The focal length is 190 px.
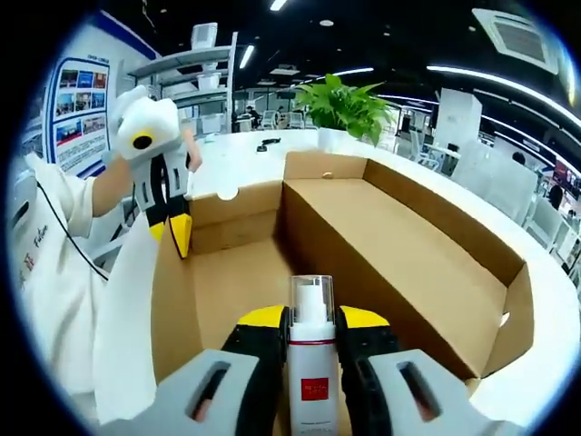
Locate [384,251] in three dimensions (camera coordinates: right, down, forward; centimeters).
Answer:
(6.4, 2.4, 14.7)

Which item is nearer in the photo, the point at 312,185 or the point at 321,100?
the point at 312,185

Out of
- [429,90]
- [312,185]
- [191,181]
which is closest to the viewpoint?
[191,181]

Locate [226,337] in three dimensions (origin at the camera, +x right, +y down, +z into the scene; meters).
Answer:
(-0.079, 0.114, 0.152)

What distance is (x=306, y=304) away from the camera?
102 millimetres

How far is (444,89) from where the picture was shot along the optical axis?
2.970m

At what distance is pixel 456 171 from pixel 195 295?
1.098m

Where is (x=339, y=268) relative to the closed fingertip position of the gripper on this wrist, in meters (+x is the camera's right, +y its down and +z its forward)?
(0.019, -0.012, 0.042)

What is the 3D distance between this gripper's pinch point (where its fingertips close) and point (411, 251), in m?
0.091

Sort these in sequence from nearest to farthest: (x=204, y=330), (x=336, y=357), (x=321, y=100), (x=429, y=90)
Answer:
(x=336, y=357), (x=204, y=330), (x=321, y=100), (x=429, y=90)

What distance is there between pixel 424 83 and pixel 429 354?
5785 mm

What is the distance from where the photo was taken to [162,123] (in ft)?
0.431

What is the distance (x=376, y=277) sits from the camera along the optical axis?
12.8 cm

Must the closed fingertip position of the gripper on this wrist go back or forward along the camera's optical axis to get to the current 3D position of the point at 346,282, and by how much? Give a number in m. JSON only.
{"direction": "forward", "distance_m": 0.034}

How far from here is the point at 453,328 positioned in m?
0.081

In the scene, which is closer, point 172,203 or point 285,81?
point 172,203

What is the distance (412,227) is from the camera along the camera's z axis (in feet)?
0.620

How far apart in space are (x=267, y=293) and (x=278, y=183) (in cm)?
14.0

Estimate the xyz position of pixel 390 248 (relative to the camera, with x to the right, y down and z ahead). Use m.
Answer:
(0.072, 0.023, 0.151)

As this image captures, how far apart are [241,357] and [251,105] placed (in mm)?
5893

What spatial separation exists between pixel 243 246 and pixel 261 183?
9.7 cm

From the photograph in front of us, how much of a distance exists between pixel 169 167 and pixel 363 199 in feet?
0.787

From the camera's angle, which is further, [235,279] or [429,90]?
[429,90]

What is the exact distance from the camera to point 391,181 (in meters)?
0.268

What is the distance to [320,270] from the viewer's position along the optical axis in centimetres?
20.2

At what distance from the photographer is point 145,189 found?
157 millimetres

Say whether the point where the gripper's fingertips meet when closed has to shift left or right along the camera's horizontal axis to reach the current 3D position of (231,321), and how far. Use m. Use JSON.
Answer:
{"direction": "left", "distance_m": 0.088}
